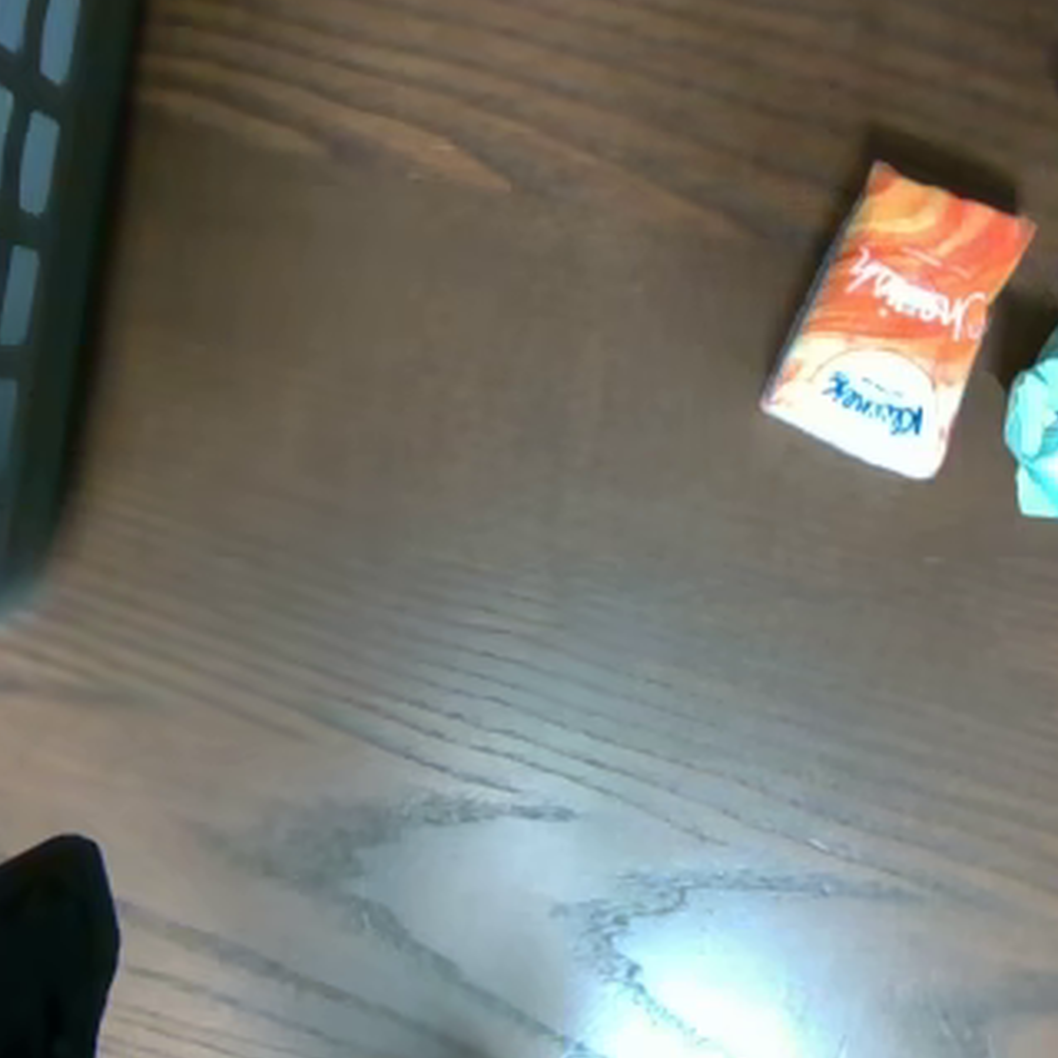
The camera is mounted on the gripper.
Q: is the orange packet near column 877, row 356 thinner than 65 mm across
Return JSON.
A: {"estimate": true}
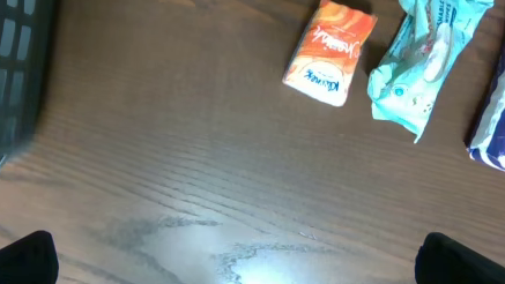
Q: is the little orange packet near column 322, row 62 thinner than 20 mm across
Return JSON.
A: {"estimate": false}
